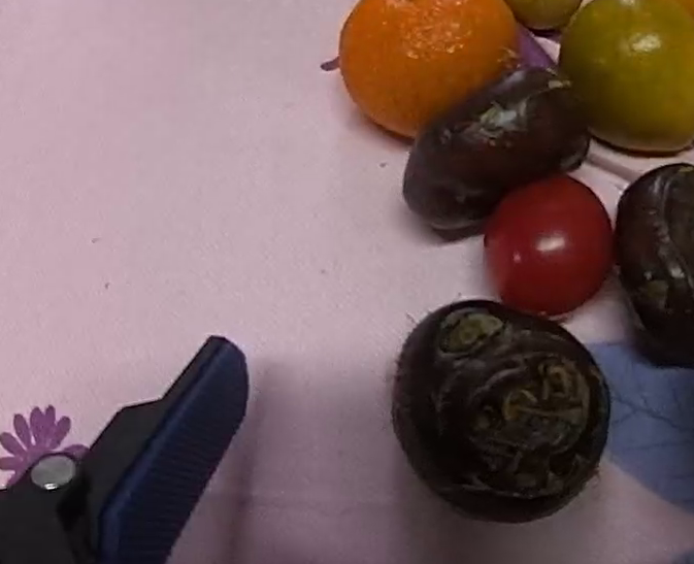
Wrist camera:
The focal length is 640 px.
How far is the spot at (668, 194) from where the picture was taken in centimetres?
11.4 centimetres

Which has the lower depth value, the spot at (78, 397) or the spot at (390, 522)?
the spot at (390, 522)

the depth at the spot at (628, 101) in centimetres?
13.0 centimetres

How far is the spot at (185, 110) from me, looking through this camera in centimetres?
17.6 centimetres

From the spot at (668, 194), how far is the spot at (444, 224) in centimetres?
4.8 centimetres

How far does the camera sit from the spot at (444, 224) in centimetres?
13.6 centimetres

